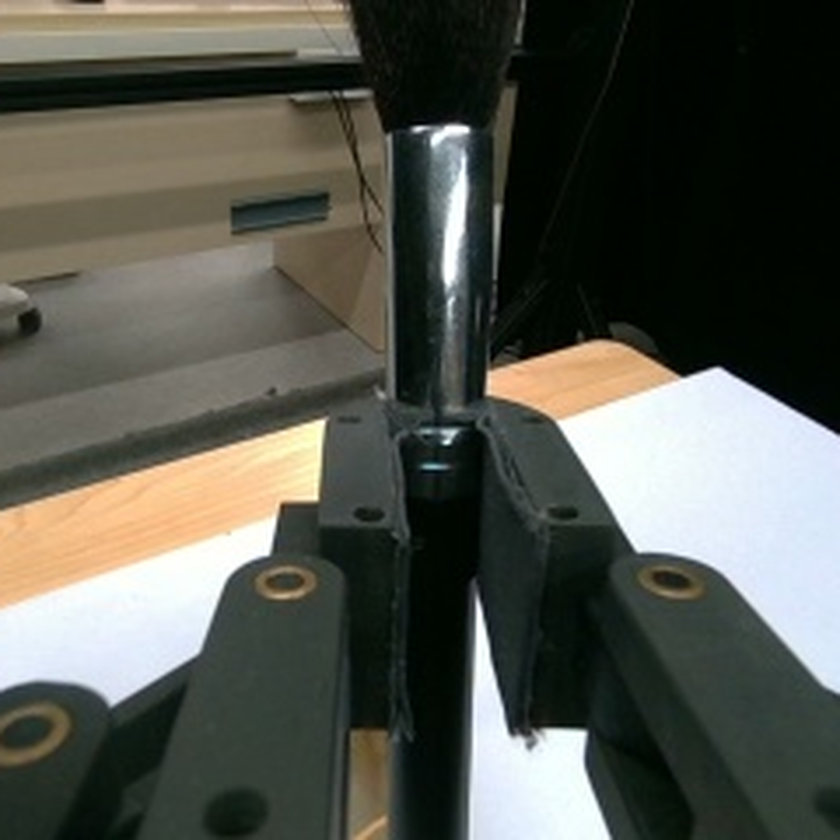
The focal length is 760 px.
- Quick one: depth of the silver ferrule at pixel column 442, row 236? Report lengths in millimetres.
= 80
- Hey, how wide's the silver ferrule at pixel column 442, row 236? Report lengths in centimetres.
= 1.1
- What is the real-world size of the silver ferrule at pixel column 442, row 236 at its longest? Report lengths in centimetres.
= 3.1
